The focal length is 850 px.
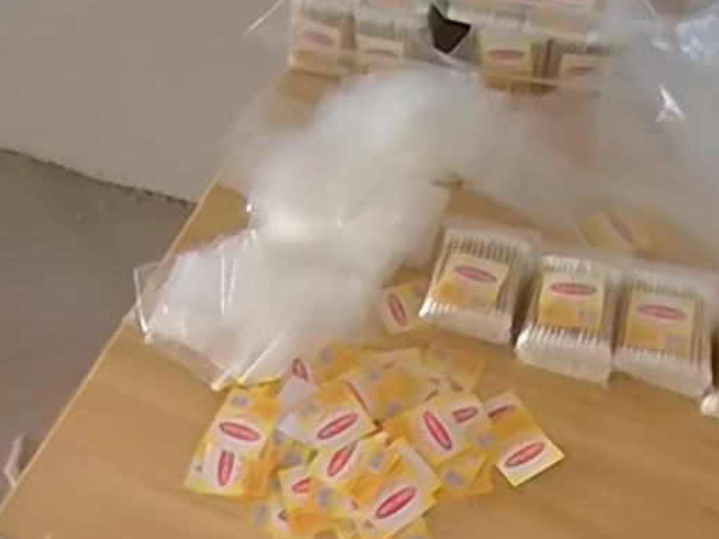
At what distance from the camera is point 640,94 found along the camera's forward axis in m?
0.651

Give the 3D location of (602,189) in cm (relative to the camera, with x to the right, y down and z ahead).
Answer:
(18.5, -6.1, 65.9)

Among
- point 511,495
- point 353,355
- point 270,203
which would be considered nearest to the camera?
point 511,495

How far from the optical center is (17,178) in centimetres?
134.3

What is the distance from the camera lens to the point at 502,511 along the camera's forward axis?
0.506 meters

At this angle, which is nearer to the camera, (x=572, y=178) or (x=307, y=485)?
(x=307, y=485)

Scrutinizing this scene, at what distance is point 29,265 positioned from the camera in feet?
4.081

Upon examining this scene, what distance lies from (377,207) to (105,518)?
0.894 ft

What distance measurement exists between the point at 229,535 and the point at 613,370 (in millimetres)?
265

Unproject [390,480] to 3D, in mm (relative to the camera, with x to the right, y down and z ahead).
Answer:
(19, 129, 514)

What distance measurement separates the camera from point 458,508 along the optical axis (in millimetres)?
507

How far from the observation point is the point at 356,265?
1.946ft

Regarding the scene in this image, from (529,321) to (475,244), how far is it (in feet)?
0.230

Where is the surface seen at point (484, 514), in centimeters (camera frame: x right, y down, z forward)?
(7.4, 14.6, 50.5)

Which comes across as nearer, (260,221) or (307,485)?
(307,485)

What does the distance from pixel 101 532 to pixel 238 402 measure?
4.57 inches

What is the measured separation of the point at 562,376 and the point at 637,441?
6.1 cm

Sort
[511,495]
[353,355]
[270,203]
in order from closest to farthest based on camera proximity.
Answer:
[511,495] → [353,355] → [270,203]

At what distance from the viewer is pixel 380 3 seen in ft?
2.262

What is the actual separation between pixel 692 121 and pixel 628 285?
15.8 cm

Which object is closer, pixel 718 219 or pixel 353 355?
pixel 353 355

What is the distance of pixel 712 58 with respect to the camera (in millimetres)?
637

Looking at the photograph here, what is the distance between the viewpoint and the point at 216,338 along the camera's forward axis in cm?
57.3
